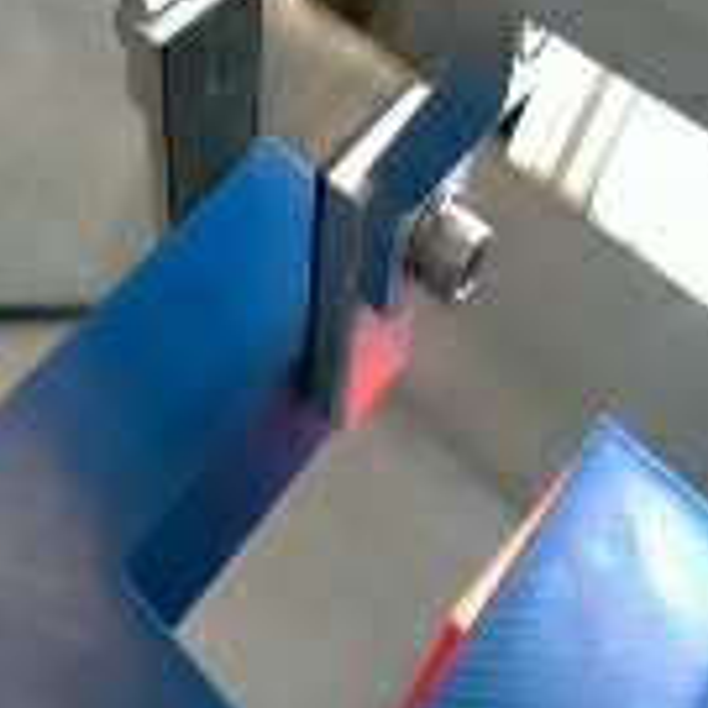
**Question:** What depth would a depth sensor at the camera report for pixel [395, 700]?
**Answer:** roughly 31.6 cm

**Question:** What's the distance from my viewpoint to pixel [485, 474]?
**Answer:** roughly 56.0 cm

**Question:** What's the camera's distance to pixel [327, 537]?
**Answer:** roughly 38.3 cm

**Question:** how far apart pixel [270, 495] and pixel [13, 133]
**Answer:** roughly 25.6 cm

